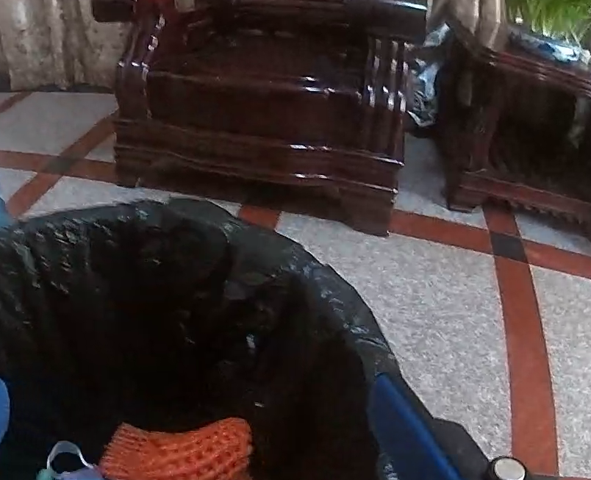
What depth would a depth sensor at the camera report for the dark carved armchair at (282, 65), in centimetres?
In this image, the depth of the dark carved armchair at (282, 65) is roughly 112.5 centimetres.
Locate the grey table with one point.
I don't see a grey table.
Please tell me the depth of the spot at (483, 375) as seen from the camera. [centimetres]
From the look of it, the spot at (483, 375) is 82.1 centimetres from the camera.
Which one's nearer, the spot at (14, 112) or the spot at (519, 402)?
Between the spot at (14, 112) and the spot at (519, 402), the one that comes first in depth is the spot at (519, 402).
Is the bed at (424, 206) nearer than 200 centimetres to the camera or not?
I'd need a view that shows the bed, and this one doesn't.
